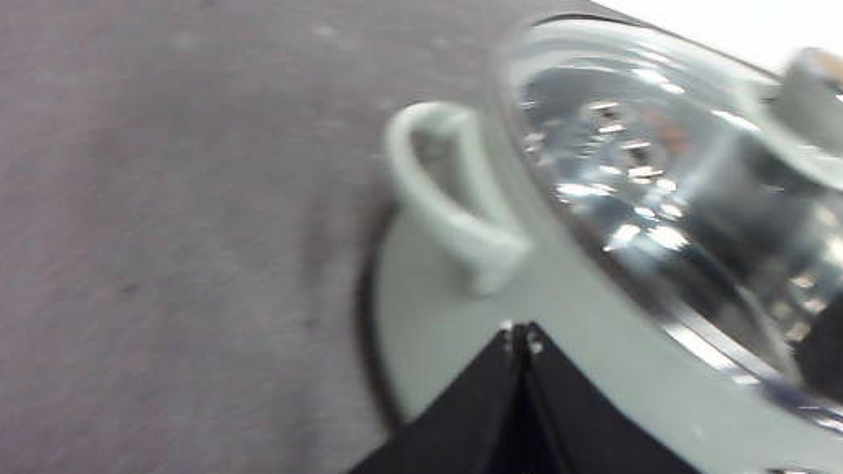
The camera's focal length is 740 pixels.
- Give the vertical distance between the gripper's pointing direction and the knob at (827, 99) in the hand-mounted camera view. Give it in mm. Return JSON. Use signs: + is up.
- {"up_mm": 11}
- Figure out the distance from the fingertips to the pot at (674, 146). Give it in mm. Return JSON.
- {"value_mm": 286}
- Need the left-right offset of the knob at (827, 99) wrt the fingertips. Give it in mm. Return JSON. Count right as positive.
- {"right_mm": 111}
- In the direction the gripper is pointing, how far off is the knob at (827, 99) in mm? Return JSON.
- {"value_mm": 150}
